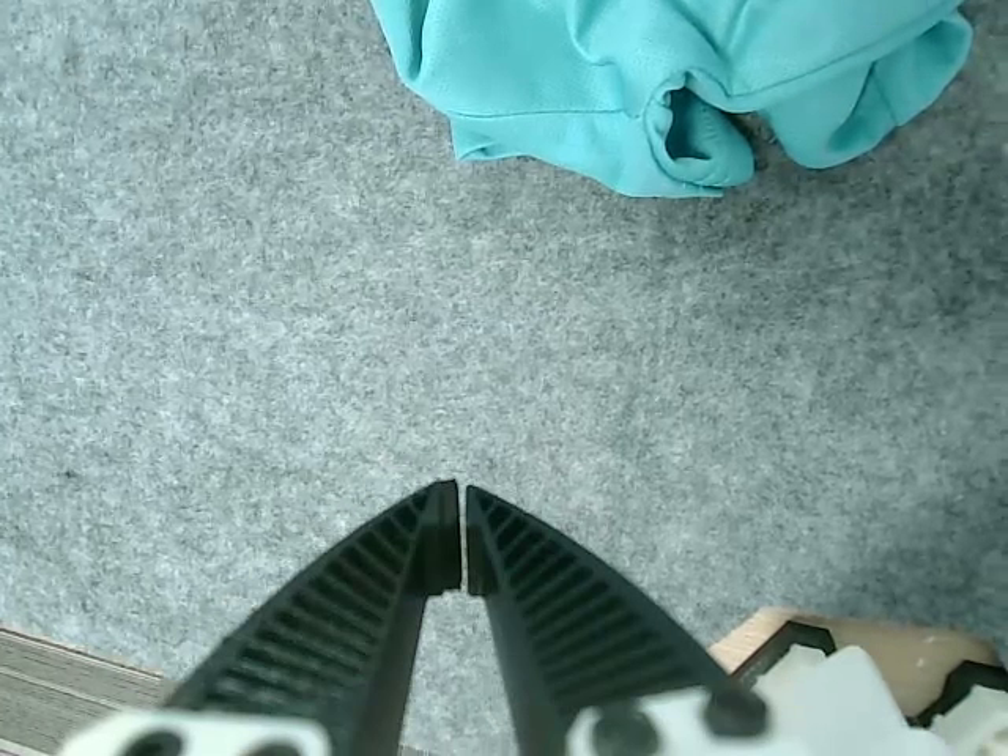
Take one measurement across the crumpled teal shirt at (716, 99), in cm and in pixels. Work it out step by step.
Real size ≈ 14.1 cm
Edges: (422, 99), (936, 99)
Size in pixels = 936 − 422 = 514 px
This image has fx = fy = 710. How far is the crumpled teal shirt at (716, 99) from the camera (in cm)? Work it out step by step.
Distance = focal length × real size / size in pixels = 710 × 14.1 / 514 = 19.5 cm
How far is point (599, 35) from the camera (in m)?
0.193
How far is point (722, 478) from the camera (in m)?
0.232
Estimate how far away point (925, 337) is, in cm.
21.4
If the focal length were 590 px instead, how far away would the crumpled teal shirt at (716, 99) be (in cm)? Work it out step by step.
Distance = focal length × real size / size in pixels = 590 × 14.1 / 514 = 16.2 cm
